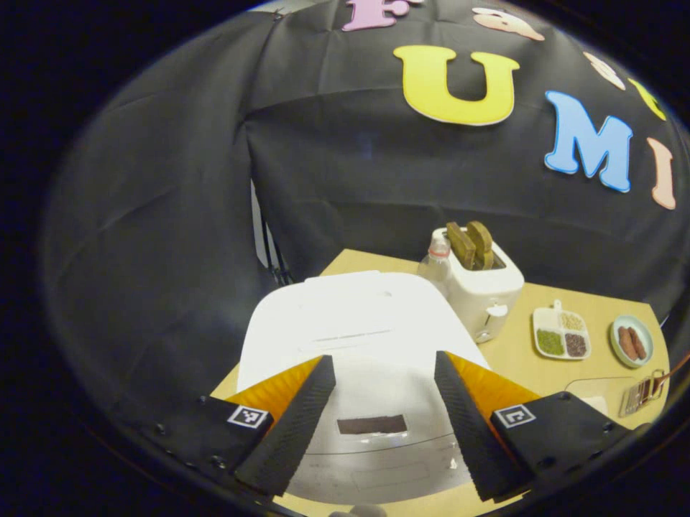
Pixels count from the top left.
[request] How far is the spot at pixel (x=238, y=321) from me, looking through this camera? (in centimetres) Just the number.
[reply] 76.6
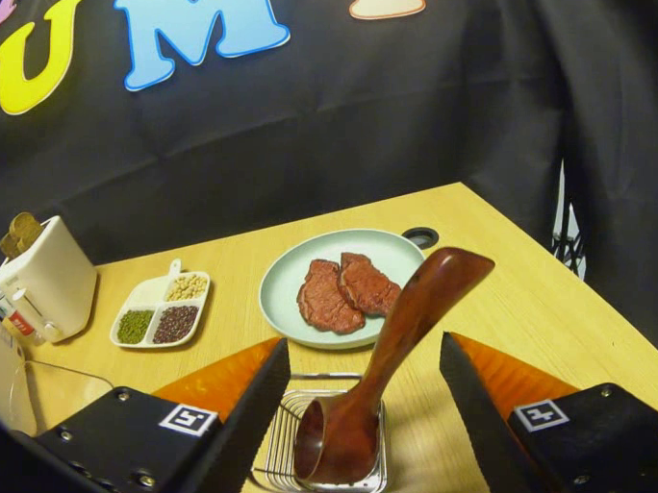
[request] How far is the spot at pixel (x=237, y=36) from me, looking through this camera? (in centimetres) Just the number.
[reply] 43.4
